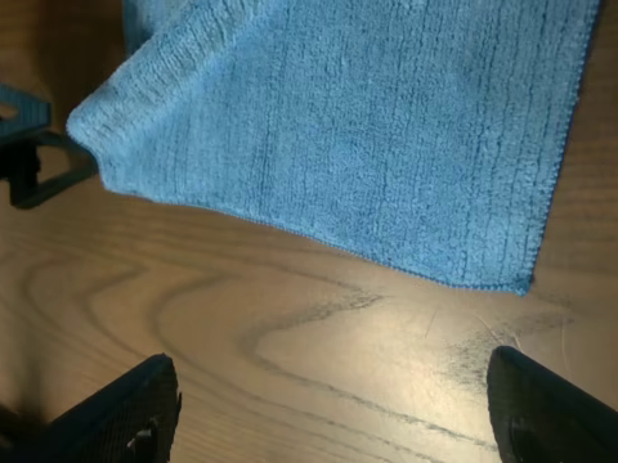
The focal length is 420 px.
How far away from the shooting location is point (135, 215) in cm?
31.9

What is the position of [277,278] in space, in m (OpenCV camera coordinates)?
(-0.018, 0.028, 0.250)

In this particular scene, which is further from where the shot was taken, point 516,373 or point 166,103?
point 166,103

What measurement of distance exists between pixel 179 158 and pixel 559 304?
9.25 inches

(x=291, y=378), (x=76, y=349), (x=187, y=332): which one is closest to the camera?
(x=291, y=378)

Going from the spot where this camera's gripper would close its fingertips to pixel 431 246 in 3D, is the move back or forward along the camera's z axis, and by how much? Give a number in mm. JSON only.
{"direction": "forward", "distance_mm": 101}

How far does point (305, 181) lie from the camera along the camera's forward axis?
0.230 m

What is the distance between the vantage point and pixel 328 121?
0.712 ft

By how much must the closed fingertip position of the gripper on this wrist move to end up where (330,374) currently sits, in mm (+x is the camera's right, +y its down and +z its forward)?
(9, 47, 142)

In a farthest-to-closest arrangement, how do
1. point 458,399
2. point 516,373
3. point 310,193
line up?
1. point 310,193
2. point 458,399
3. point 516,373

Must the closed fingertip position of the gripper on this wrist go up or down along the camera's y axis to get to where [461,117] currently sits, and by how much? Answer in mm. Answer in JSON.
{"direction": "up", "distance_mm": 85}

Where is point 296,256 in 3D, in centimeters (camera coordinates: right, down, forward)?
(-0.7, 1.4, 24.0)

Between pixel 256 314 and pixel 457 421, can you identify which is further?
pixel 256 314

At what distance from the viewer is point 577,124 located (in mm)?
157

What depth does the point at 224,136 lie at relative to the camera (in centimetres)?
25.9

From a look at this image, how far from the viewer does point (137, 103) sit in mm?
268

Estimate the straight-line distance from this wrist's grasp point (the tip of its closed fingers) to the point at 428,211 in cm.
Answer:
12.1

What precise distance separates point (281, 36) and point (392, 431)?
21.9cm

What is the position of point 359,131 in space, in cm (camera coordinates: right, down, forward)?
(2.6, -5.0, 20.9)

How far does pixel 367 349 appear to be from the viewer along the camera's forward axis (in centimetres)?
22.2

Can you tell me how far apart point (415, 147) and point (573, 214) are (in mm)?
73

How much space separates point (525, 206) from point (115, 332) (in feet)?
1.071

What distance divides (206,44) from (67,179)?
0.529 ft

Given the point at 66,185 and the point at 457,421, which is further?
the point at 66,185

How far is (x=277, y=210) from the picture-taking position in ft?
0.799

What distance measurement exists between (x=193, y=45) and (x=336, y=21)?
0.085 m

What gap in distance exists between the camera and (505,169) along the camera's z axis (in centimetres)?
17.3
